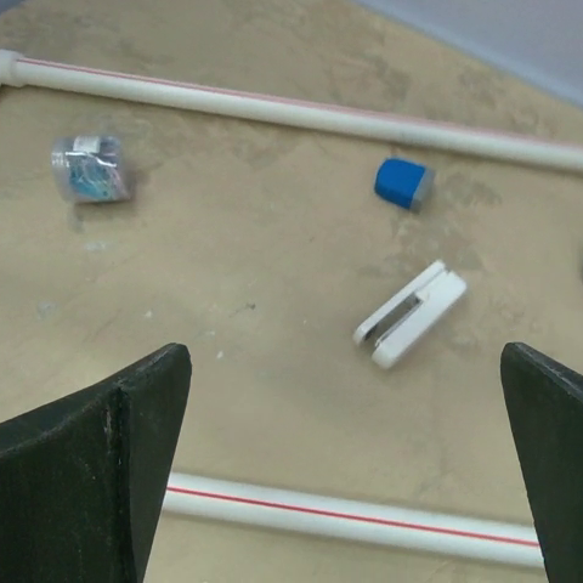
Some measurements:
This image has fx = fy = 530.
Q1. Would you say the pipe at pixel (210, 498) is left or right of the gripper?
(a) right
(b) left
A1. (b) left

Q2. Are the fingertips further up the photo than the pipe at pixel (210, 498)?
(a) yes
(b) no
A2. (a) yes

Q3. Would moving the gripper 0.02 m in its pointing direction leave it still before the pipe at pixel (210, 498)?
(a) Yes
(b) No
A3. (a) Yes

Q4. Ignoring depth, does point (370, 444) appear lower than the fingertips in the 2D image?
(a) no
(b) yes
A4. (b) yes

